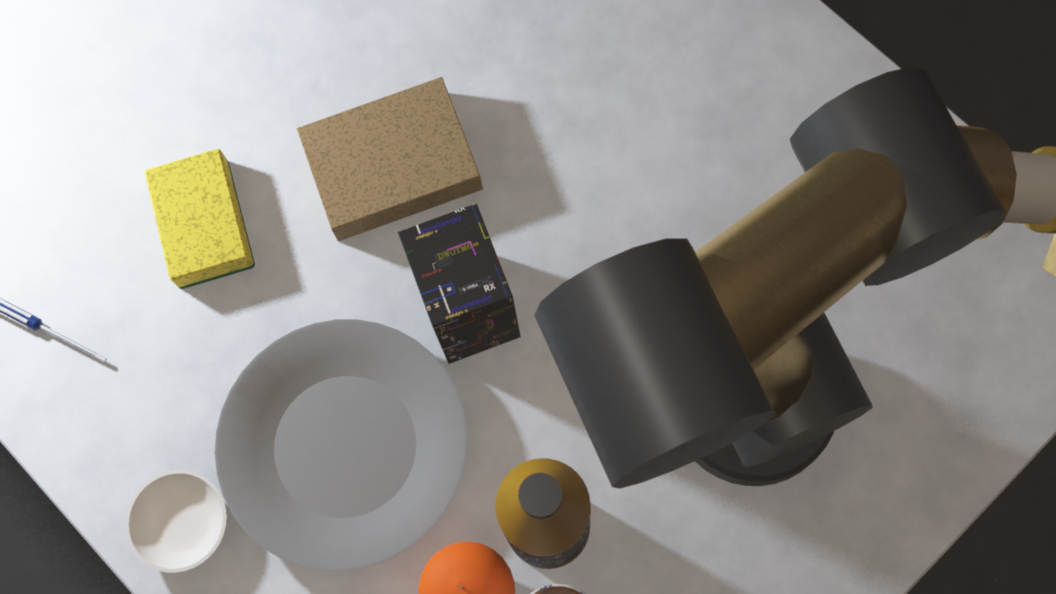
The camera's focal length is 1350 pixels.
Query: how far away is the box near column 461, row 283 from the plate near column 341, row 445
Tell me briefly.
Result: Roughly 19.5 centimetres in a straight line.
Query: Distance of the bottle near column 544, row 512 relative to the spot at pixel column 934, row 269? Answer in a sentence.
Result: It comes to 44.4 centimetres.
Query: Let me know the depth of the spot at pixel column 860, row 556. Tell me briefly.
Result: Approximately 108.9 centimetres.
